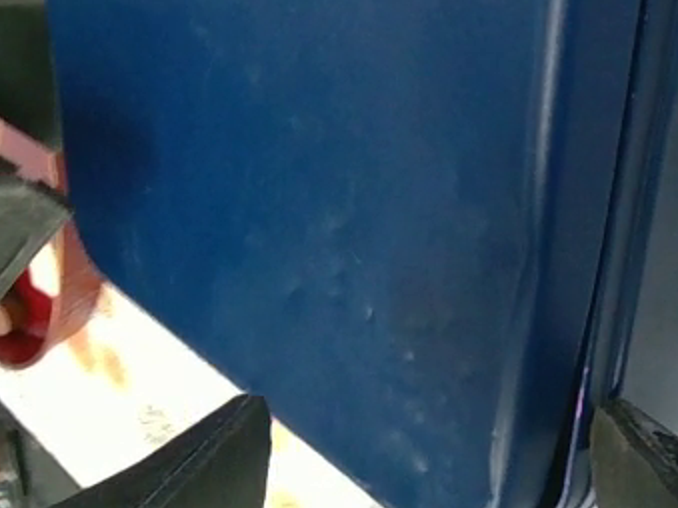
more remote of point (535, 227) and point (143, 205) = point (143, 205)
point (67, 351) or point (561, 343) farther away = point (67, 351)
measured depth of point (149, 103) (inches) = 8.7
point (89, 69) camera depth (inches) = 9.7
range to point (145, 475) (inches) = 4.2
